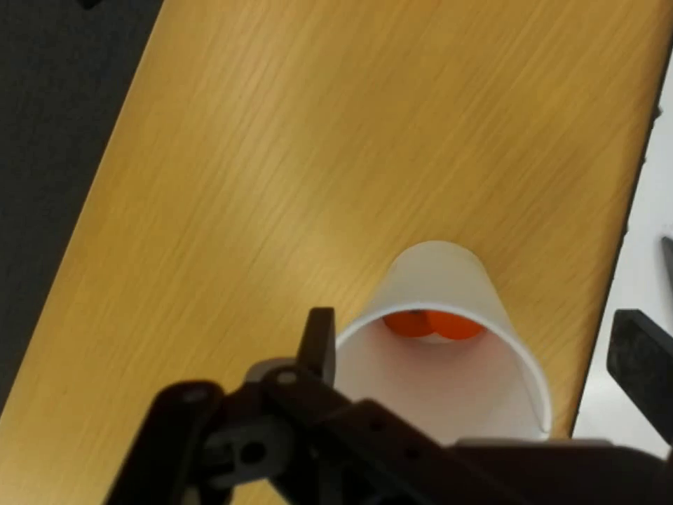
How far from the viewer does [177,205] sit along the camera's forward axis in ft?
0.99

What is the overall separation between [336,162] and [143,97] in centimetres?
10.9

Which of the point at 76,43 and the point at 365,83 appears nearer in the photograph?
the point at 365,83

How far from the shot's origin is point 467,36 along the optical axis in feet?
0.78

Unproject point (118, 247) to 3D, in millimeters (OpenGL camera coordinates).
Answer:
(-130, 3, -321)

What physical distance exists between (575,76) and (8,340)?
202.2cm

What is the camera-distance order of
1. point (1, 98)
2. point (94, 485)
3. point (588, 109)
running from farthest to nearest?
point (1, 98) → point (94, 485) → point (588, 109)

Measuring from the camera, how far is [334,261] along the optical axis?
293 mm

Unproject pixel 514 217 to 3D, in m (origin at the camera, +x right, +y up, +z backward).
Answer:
(0.092, 0.018, -0.261)

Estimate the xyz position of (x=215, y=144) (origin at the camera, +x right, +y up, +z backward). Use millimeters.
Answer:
(-65, 58, -283)

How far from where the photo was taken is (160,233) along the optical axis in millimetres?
311

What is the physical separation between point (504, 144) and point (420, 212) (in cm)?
5.5

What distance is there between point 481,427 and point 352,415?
147mm

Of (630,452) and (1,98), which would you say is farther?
(1,98)

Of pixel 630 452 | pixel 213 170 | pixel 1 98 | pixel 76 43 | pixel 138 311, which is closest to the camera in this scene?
pixel 630 452

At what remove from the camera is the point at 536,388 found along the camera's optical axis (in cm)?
17.4

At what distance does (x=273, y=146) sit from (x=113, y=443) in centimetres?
25.2

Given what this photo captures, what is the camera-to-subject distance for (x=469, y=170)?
0.26 metres

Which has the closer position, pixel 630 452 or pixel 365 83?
pixel 630 452

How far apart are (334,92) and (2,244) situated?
1.73 meters

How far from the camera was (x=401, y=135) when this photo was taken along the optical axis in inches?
10.20

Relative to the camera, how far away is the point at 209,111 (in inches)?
10.93

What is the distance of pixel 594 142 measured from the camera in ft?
0.79
